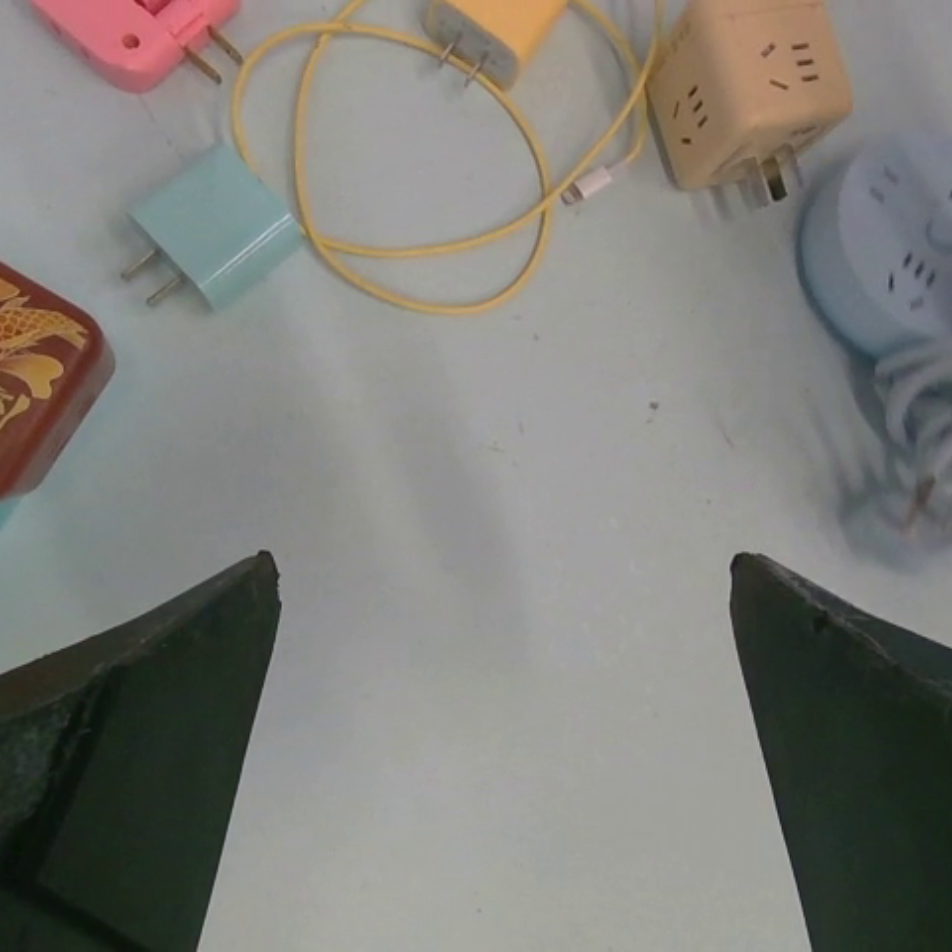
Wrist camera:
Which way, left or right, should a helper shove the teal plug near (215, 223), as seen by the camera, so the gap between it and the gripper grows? Left.
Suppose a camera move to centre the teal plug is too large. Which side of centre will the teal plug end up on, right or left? Right.
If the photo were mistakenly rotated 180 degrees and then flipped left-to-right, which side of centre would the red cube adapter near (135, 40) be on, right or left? Left.
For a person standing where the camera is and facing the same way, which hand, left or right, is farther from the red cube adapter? Right.
